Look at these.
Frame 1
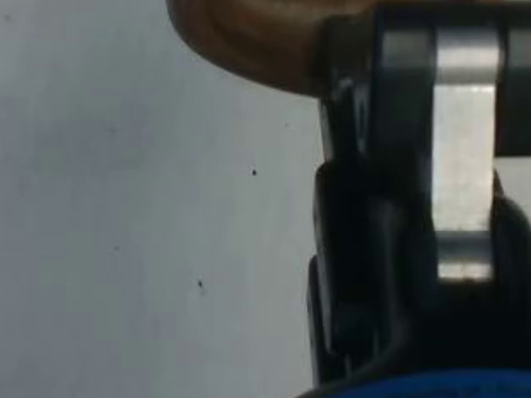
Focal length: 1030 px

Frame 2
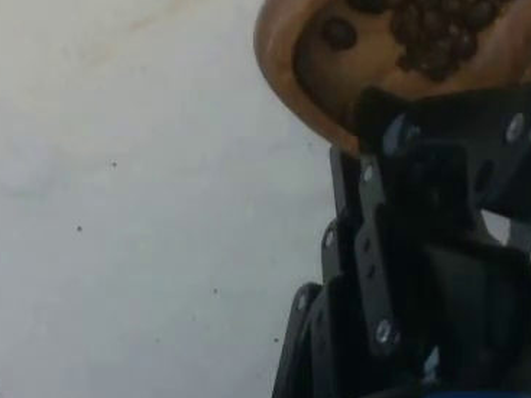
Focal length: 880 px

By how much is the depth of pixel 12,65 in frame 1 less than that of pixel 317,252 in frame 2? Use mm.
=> 72 mm
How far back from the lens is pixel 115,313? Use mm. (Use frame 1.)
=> 485 mm
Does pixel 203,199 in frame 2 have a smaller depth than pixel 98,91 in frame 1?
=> no
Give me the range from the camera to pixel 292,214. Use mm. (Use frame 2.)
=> 500 mm
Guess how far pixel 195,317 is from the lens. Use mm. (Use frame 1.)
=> 489 mm
